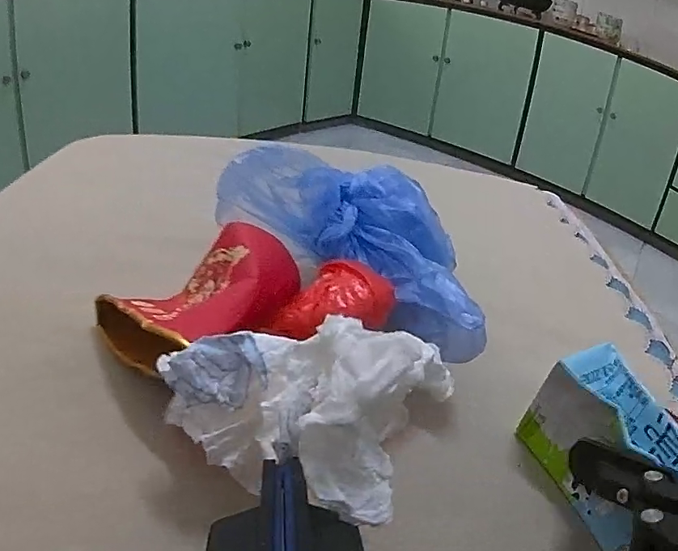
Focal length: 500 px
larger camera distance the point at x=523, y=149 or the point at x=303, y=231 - The point at x=523, y=149
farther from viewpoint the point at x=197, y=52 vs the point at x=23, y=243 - The point at x=197, y=52
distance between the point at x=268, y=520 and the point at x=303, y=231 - 7.4 inches
